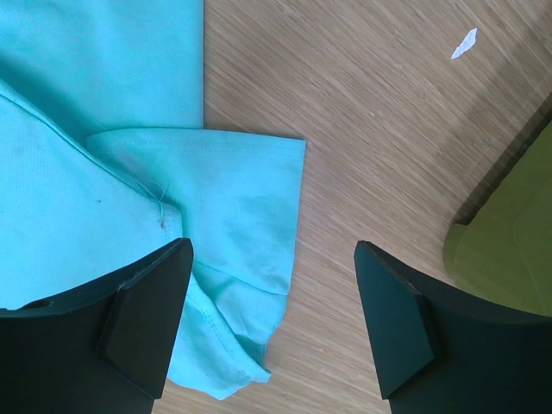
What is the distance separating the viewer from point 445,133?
296 mm

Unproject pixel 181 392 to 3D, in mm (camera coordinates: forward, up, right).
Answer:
(329, -182, -94)

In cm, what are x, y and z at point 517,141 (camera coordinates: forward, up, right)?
(31.2, 6.0, 22.4)

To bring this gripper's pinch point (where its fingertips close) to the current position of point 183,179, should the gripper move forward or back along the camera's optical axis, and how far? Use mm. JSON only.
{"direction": "forward", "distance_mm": 102}

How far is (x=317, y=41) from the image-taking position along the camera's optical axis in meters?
0.252

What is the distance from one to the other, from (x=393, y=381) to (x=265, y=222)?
190 millimetres

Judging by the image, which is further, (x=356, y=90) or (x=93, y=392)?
(x=356, y=90)

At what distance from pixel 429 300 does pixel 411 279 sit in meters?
0.017

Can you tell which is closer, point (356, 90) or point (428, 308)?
point (428, 308)

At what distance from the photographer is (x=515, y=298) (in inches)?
9.31

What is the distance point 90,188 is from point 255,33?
6.24 inches

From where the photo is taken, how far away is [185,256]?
142 mm

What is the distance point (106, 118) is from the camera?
9.11 inches

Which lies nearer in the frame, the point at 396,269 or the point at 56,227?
the point at 396,269

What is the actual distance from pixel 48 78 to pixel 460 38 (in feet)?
1.008

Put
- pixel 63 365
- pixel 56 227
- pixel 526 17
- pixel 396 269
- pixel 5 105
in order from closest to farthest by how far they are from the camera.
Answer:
pixel 63 365 → pixel 396 269 → pixel 5 105 → pixel 56 227 → pixel 526 17

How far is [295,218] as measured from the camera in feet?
0.944

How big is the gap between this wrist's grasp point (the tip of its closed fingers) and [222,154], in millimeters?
129

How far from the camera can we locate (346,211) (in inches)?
11.84

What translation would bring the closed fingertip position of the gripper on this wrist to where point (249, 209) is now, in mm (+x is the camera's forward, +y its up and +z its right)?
(126, 16, -20)

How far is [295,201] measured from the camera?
283mm

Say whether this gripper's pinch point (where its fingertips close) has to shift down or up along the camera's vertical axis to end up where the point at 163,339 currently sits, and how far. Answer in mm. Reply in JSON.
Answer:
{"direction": "down", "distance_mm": 28}

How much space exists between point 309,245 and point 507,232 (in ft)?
0.518

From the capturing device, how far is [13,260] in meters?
0.251

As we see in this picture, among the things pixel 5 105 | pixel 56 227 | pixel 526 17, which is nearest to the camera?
pixel 5 105

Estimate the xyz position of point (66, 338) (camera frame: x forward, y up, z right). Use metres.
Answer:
(0.063, -0.025, -0.040)

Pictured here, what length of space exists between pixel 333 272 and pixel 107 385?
10.11 inches
